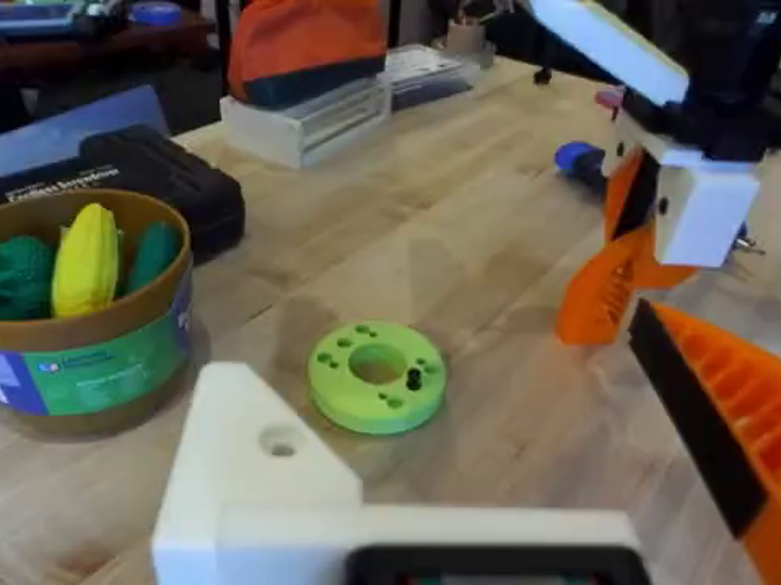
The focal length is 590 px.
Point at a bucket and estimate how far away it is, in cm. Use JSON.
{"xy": [78, 374], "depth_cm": 30.8}
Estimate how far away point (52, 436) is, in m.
0.349
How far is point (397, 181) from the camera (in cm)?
62.4
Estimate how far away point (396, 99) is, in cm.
76.9
